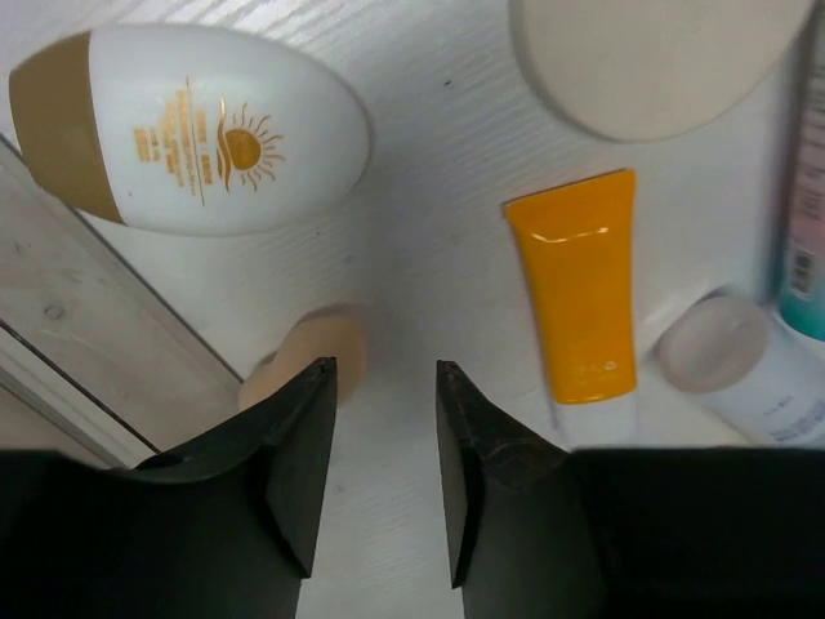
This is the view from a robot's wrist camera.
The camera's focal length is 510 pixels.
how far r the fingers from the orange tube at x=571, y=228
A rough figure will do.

0.09 m

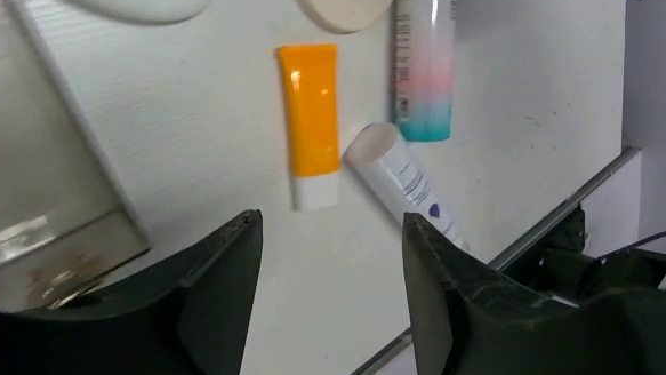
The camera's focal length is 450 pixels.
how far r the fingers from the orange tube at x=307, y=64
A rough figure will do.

0.18 m

